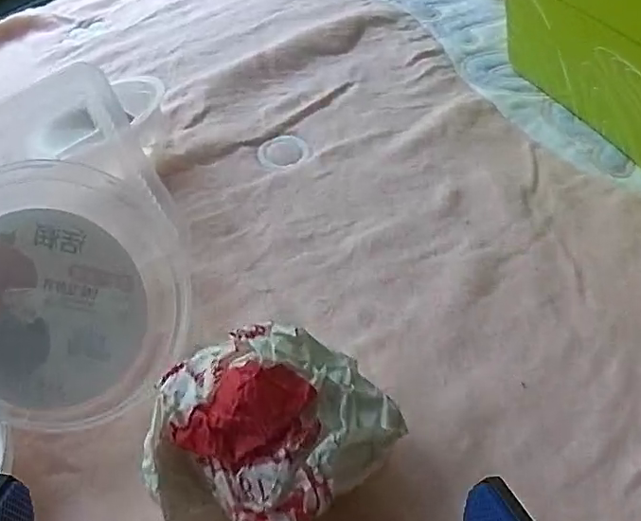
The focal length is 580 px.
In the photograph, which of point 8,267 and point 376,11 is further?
point 376,11

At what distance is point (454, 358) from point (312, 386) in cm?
6.9

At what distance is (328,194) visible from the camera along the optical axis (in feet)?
0.808

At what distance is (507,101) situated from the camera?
0.285 m

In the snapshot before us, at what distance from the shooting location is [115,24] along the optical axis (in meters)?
0.429

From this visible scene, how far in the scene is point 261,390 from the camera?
0.128m

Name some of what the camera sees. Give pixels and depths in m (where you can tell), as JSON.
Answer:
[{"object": "crumpled red-and-white paper wrapper", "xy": [271, 425], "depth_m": 0.126}, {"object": "clear round tub", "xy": [48, 289]}]

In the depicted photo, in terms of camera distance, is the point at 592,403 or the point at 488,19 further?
the point at 488,19

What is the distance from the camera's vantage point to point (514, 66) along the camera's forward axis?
0.306 meters

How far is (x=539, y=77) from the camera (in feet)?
0.947

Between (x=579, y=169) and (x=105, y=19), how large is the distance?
0.391m

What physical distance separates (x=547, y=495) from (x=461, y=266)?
9.0cm

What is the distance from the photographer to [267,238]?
0.232 metres

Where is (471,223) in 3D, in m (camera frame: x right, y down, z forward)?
(0.060, -0.015, 0.226)

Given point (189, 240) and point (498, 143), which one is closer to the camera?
point (189, 240)

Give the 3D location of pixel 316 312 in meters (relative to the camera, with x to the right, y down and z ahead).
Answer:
(-0.001, 0.018, 0.204)

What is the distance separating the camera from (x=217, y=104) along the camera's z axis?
308mm

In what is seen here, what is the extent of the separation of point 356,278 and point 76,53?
320 millimetres
